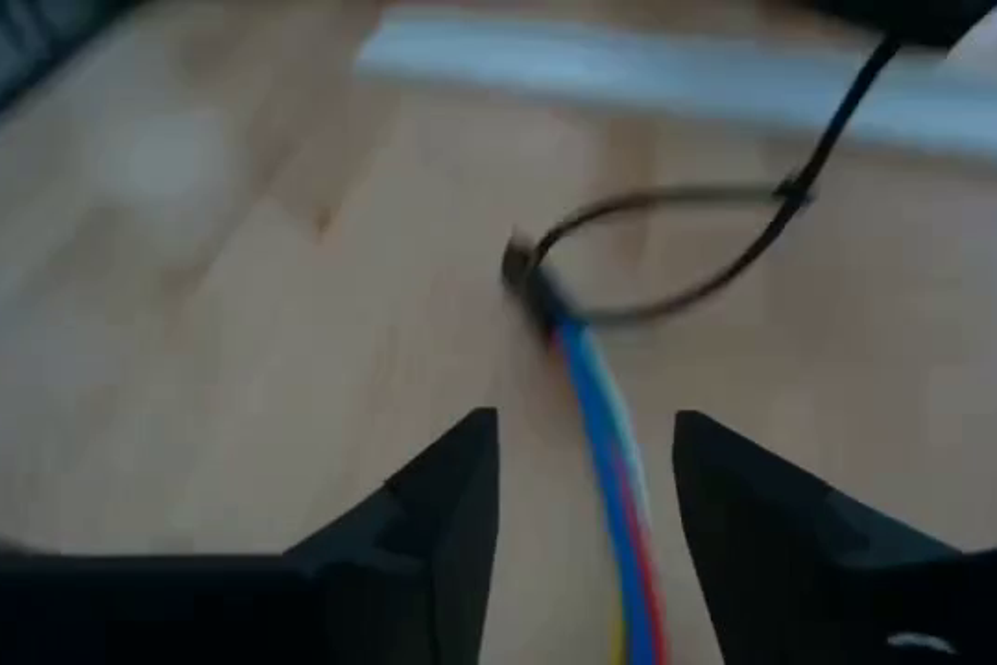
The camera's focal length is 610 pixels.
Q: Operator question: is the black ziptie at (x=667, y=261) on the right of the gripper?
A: Yes.
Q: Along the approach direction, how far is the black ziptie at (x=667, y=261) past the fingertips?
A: Approximately 0.128 metres.
